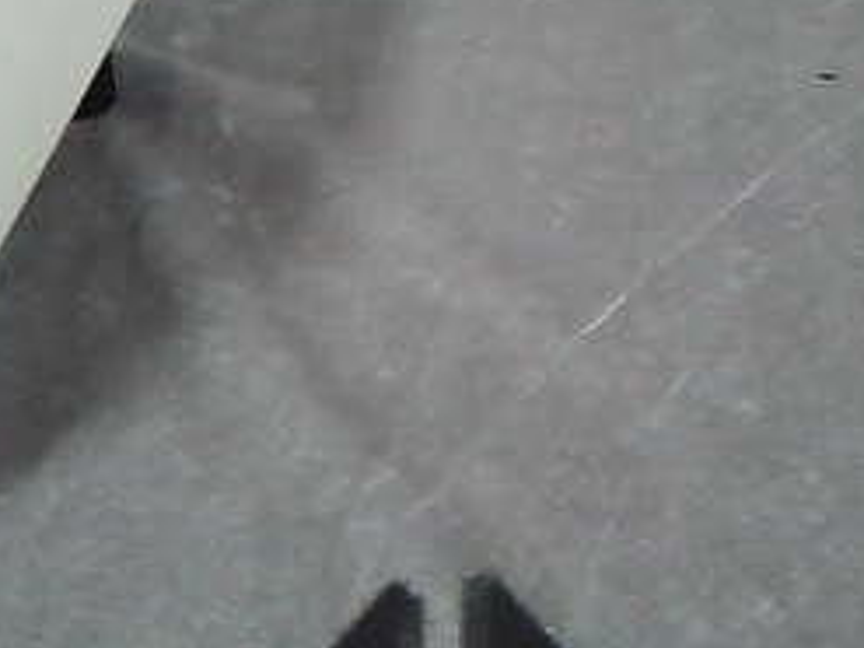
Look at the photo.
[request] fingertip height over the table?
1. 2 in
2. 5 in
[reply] 2. 5 in
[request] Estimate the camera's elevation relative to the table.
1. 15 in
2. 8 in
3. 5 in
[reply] 2. 8 in
